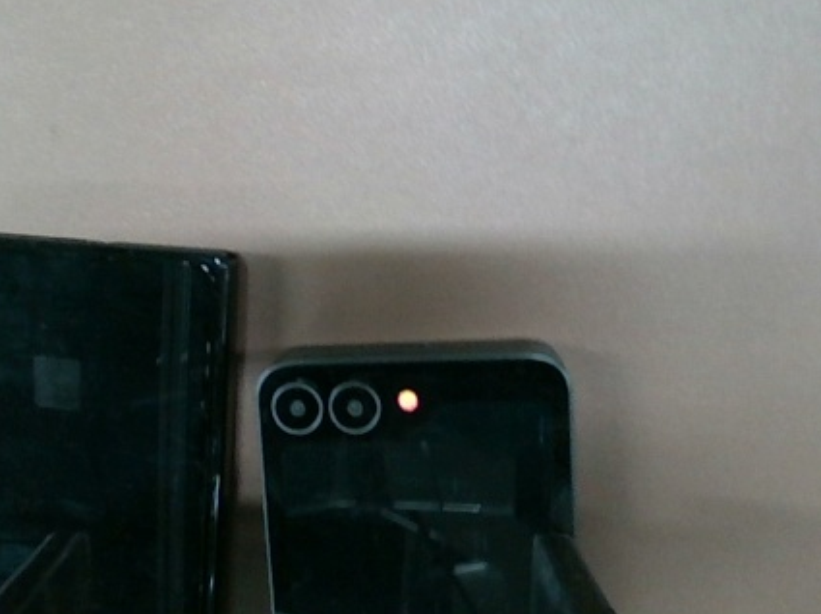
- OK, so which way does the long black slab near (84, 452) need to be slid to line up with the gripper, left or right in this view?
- right
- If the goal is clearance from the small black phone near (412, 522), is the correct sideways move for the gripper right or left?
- left
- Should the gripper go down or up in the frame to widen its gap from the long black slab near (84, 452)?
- down
